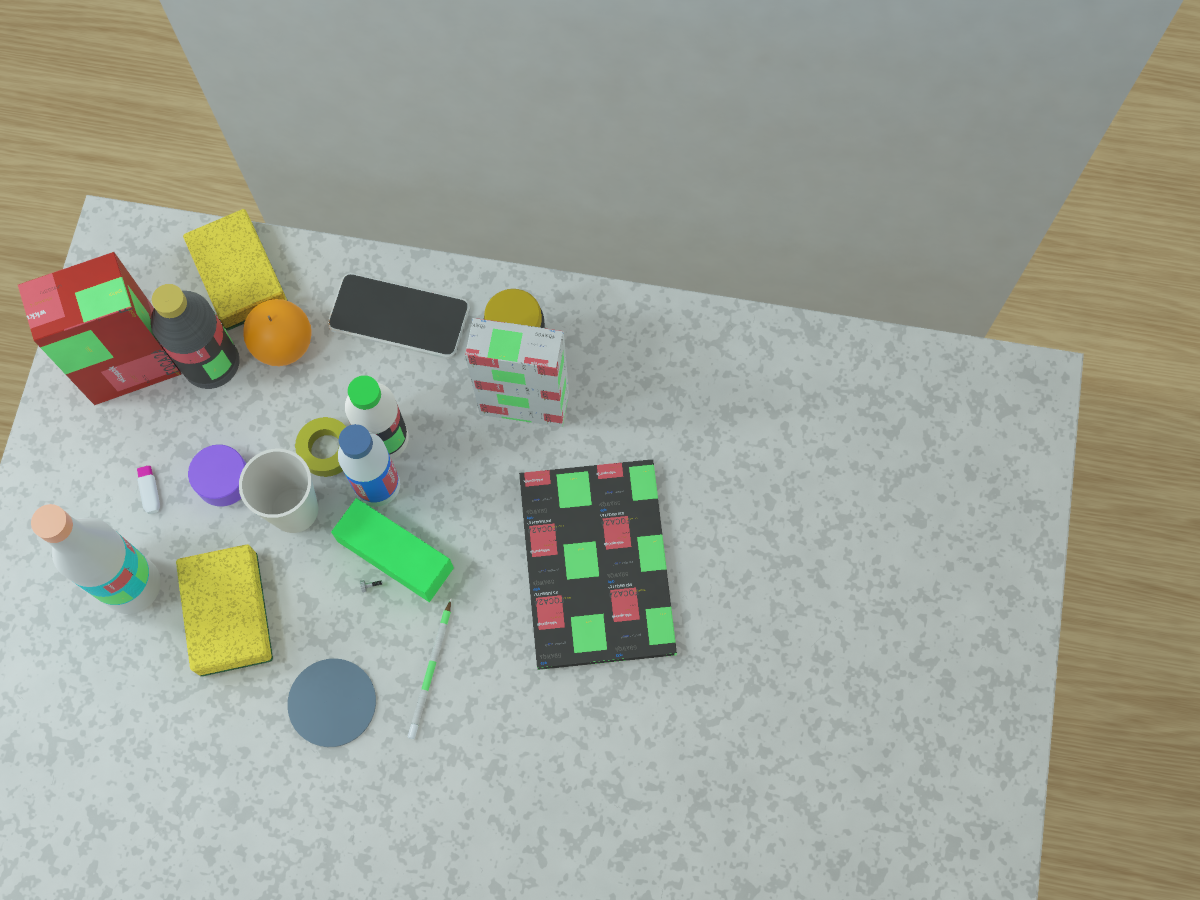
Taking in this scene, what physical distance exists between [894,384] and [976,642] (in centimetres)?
27.8

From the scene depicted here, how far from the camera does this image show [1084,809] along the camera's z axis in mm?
2170

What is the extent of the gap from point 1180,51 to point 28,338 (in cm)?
196.5

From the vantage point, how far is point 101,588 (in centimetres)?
140.6

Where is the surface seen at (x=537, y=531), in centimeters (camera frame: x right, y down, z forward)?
(-6.2, 8.1, 151.5)

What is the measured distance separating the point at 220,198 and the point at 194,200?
1.68 inches

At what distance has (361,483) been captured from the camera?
146.3cm

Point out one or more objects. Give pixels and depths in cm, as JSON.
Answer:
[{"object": "coaster", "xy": [331, 702], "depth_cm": 147.0}]

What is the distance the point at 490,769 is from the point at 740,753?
0.788 feet

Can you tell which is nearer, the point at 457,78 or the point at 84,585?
the point at 84,585

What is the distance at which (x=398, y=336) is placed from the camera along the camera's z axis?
158.8 cm

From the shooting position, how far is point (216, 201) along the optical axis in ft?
8.187

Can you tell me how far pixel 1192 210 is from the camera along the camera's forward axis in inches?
97.30

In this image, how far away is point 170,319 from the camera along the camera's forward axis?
4.759 ft

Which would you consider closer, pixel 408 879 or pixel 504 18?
pixel 408 879

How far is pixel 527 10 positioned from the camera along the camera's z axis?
65.95 inches

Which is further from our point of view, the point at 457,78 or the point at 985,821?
the point at 457,78

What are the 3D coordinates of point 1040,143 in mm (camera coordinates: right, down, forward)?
(506, -352, 1742)
